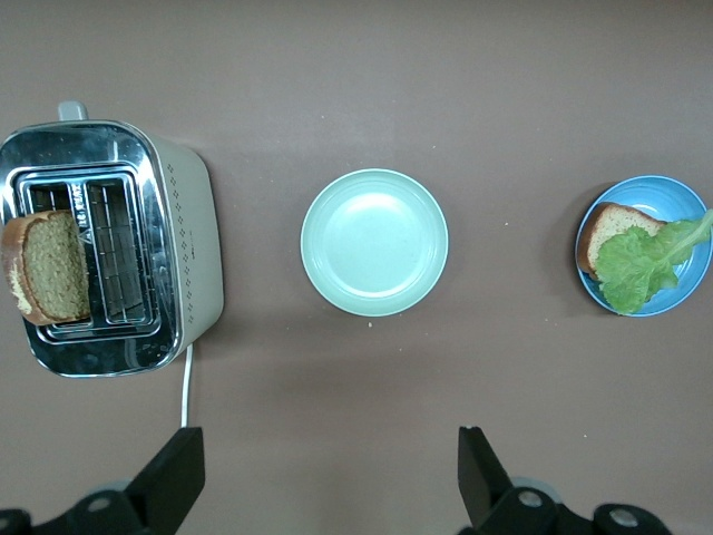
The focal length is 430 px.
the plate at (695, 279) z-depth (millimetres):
611
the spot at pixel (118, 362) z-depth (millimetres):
426
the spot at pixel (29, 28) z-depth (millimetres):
545
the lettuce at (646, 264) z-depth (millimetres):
571
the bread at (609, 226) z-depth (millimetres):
575
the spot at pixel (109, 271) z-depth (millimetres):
423
